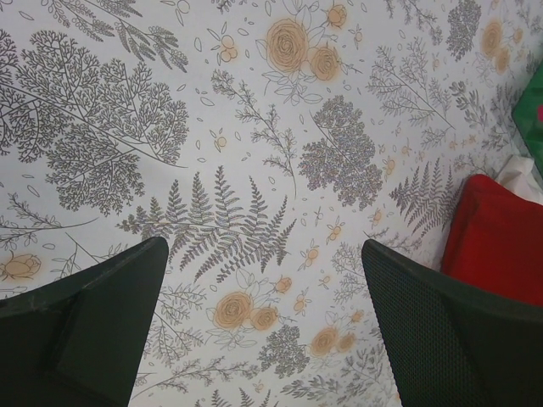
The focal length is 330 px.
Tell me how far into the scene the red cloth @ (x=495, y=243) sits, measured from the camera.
Approximately 416 mm.
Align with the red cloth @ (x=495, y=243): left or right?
That's right.
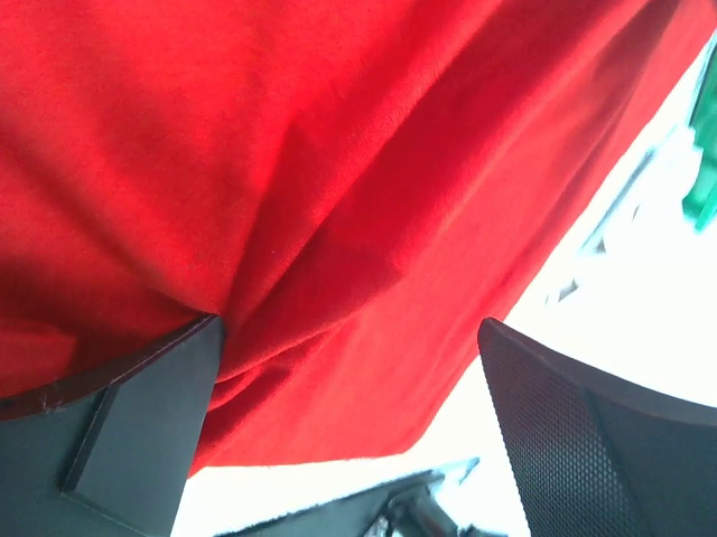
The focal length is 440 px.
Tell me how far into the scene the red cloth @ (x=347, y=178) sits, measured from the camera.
Approximately 145 mm.
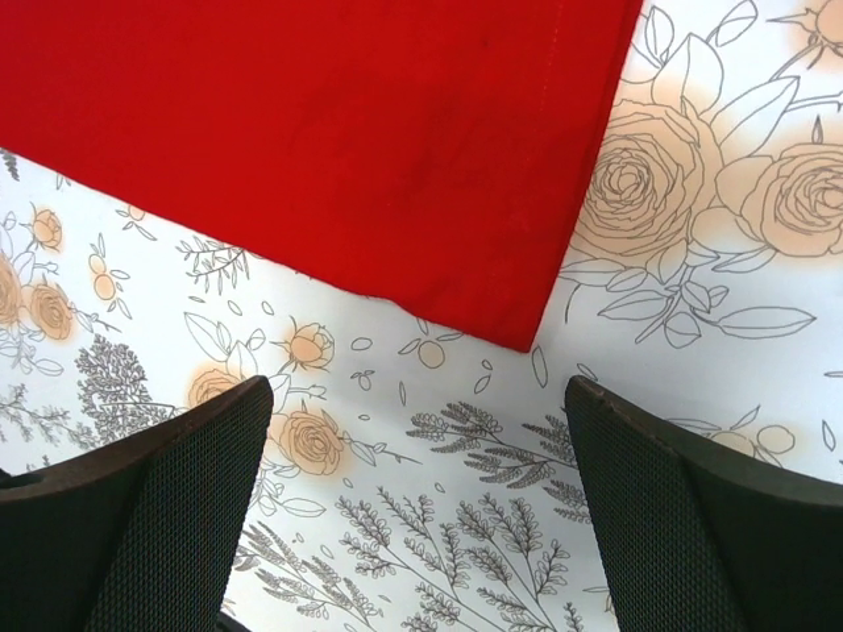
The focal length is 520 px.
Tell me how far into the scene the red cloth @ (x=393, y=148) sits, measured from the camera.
Approximately 153 mm.
